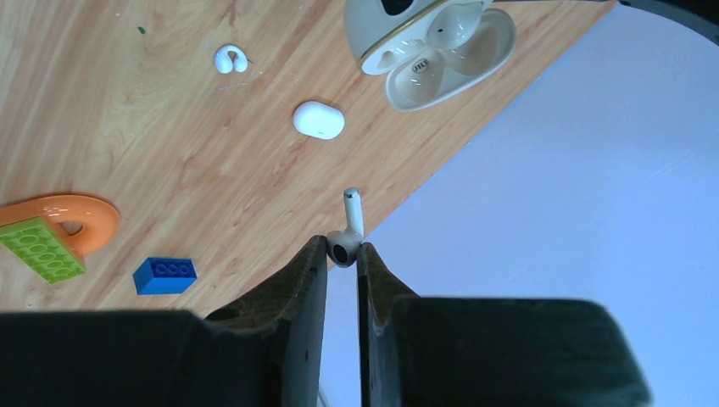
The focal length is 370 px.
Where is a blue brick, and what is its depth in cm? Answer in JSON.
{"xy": [163, 275], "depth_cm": 46.6}
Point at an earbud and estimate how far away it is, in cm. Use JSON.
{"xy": [225, 64], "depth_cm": 30.8}
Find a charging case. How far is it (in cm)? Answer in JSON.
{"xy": [430, 72], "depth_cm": 14.1}
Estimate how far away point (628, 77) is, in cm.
55.4
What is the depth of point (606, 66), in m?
0.572
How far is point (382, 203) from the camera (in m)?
0.696
